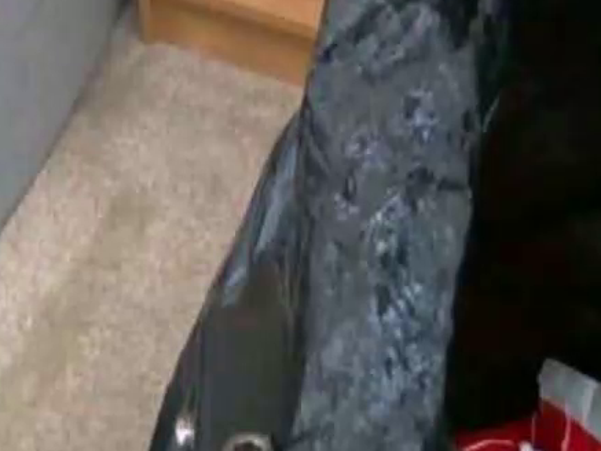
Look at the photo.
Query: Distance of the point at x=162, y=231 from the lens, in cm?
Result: 63.0
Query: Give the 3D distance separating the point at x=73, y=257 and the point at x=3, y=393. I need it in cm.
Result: 12.3
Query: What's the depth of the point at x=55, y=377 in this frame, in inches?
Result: 20.6
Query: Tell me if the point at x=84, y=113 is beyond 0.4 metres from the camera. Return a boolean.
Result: true
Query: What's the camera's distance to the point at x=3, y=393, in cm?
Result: 50.9
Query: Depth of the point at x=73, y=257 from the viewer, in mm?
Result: 598
